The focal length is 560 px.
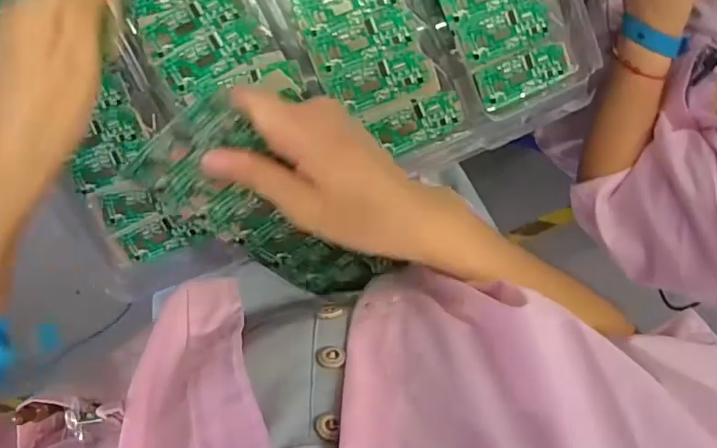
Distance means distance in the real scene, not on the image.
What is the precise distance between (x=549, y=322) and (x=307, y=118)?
0.14 meters

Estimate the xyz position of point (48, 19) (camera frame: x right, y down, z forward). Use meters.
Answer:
(-0.121, -0.082, 0.187)

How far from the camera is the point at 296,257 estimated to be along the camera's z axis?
12.52 inches

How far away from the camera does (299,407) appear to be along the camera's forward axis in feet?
0.72

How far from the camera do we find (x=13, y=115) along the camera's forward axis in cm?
19.3

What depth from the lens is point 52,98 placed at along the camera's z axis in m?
0.20

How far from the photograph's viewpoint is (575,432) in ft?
0.62

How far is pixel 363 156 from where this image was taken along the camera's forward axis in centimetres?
25.4

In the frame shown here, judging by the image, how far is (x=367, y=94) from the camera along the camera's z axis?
14.36 inches

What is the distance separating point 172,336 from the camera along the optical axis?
25.8 cm

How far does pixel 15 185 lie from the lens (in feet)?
0.67

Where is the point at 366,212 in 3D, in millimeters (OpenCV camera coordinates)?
(4, -5, 255)

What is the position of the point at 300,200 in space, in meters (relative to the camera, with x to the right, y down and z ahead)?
(-0.026, -0.011, 0.251)

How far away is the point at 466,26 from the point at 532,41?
51mm
